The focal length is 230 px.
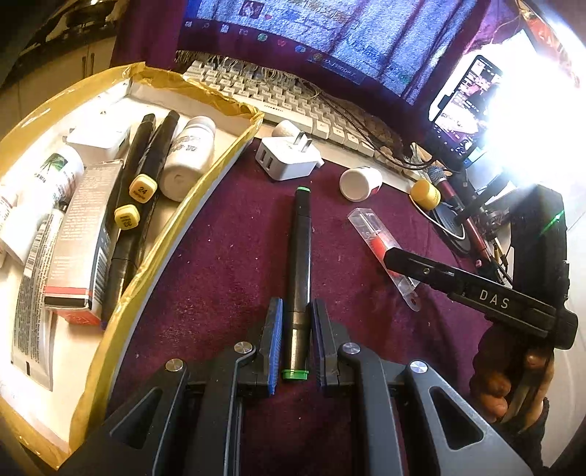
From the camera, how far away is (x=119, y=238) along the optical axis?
0.305ft

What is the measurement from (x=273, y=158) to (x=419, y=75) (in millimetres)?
305

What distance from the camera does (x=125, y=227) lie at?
0.092 meters

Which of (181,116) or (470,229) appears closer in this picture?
(181,116)

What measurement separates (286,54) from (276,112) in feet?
0.358

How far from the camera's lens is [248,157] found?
198 mm

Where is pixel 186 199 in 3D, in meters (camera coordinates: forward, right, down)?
(0.097, -0.052, -0.023)

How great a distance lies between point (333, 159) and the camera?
0.262m

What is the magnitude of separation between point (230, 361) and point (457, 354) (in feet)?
0.786

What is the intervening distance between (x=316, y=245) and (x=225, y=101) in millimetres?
167

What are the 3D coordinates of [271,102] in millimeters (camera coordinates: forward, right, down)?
(235, -28, -179)

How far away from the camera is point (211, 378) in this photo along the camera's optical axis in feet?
0.204

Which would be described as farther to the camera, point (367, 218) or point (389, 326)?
point (367, 218)

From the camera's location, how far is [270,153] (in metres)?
0.180

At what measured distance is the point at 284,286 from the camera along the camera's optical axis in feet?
0.466

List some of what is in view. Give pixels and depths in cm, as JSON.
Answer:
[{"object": "white charger plug", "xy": [286, 161], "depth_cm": 17.9}, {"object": "yellow-taped cardboard box", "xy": [172, 227], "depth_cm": 9.1}]

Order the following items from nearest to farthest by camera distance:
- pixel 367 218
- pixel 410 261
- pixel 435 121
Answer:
pixel 410 261
pixel 367 218
pixel 435 121

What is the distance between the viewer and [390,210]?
259 millimetres
